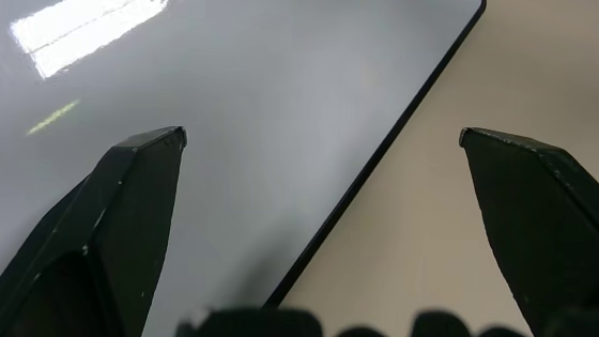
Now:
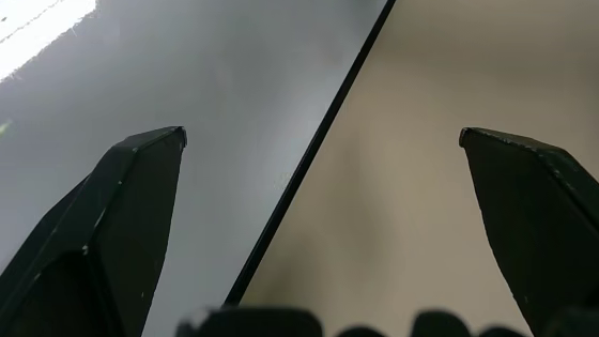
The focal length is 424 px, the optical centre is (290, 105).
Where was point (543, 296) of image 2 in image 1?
on the gripper
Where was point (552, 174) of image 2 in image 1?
on the gripper
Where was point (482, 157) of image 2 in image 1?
on the gripper
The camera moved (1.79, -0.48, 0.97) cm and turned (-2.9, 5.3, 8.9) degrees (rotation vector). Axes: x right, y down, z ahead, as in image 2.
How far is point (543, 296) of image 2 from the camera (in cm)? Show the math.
Match in image 1: it moves with the camera, so can't triangulate
Depth ≈ 7.2 cm
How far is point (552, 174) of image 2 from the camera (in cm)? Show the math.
Match in image 1: it moves with the camera, so can't triangulate
Depth ≈ 7.1 cm
